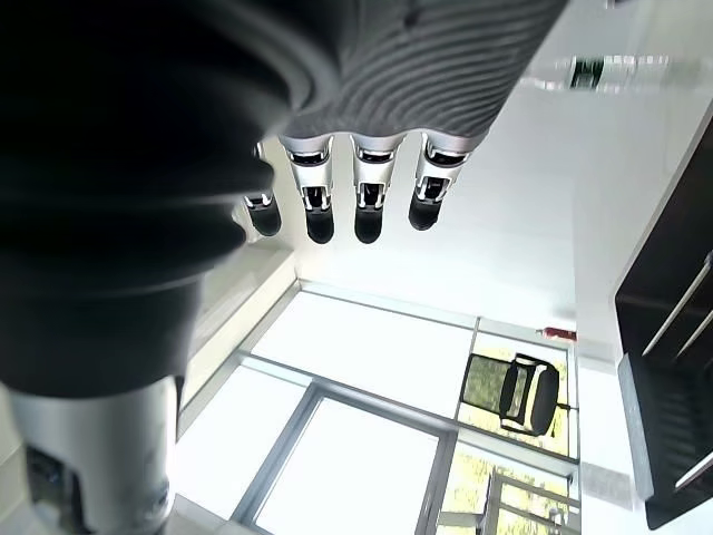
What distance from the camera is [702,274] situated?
0.353 metres

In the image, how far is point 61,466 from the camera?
0.060 metres

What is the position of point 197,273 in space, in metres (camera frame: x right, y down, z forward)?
(-0.024, -0.002, 0.060)

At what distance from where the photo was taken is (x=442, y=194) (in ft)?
0.508

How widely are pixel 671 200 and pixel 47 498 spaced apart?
0.600m

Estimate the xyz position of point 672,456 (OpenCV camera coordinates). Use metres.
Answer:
(0.344, 0.178, 0.356)

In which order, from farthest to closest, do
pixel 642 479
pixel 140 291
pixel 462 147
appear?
pixel 642 479, pixel 462 147, pixel 140 291

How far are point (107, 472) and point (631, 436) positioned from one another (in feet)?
1.752

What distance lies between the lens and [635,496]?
0.359 meters

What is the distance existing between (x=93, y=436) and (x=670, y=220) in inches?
23.66

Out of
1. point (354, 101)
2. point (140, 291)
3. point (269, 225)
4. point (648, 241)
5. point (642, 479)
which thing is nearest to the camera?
point (140, 291)

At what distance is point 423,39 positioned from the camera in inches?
2.47

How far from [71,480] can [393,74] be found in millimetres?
96

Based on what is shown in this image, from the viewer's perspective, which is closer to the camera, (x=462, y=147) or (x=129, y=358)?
(x=129, y=358)

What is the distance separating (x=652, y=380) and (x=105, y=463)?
570 mm

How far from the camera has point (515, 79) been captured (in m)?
0.076

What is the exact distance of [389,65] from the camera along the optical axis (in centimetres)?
6.7

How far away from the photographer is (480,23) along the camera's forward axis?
0.202 ft

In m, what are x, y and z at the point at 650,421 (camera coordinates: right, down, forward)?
(0.350, 0.155, 0.391)

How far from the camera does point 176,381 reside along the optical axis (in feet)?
0.219

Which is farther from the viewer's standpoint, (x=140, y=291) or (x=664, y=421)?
(x=664, y=421)

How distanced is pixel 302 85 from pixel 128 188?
1.28 inches

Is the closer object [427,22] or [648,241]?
[427,22]
